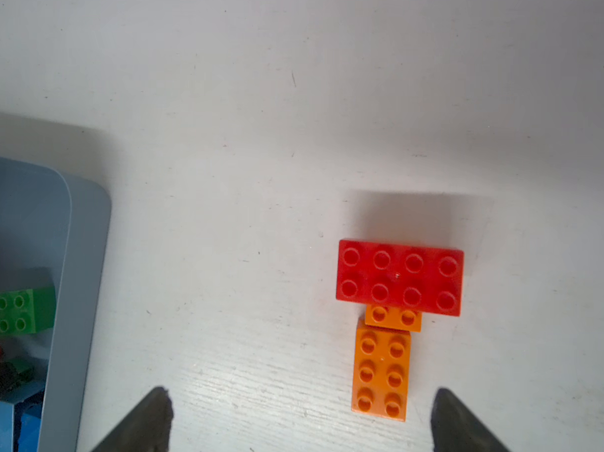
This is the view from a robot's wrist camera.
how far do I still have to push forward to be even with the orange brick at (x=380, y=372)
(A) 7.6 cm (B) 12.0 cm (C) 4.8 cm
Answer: (A)
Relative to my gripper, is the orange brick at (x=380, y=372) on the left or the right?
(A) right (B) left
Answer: (A)
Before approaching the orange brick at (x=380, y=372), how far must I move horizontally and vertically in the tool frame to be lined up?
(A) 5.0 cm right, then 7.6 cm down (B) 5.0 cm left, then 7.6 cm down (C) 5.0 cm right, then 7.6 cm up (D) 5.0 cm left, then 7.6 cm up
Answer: (A)
